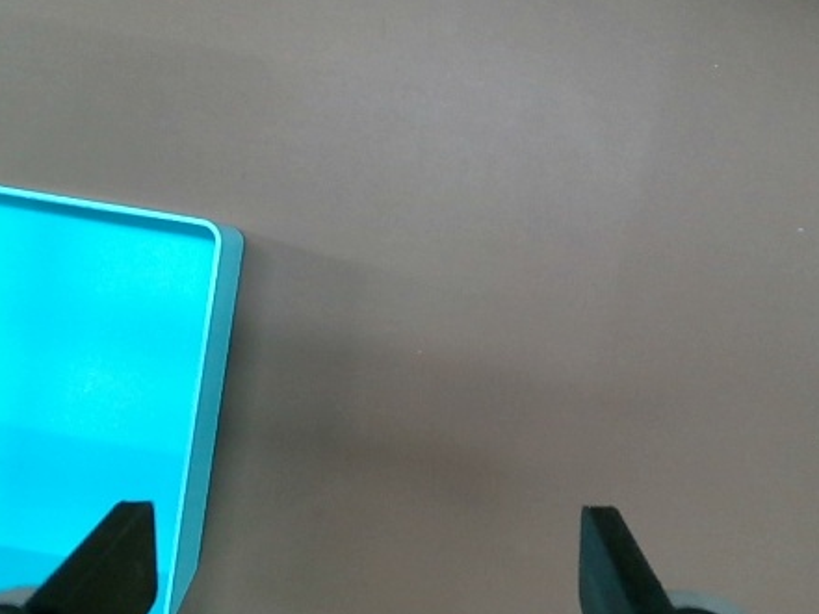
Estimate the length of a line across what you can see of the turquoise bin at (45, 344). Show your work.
Actual size ~ 32.0 cm
Edges: (7, 589), (63, 198)
Size in pixels = sqrt((63 - 7)**2 + (589 - 198)**2) = 395 px
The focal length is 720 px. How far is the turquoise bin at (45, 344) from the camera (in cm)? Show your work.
Distance = focal length * actual size / size in pixels = 720 * 32.0 / 395 = 58.3 cm
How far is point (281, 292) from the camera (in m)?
0.602
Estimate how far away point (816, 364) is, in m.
0.602
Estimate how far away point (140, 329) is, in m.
0.603
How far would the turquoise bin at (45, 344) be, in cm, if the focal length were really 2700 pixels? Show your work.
Distance = focal length * actual size / size in pixels = 2700 * 32.0 / 395 = 218.7 cm
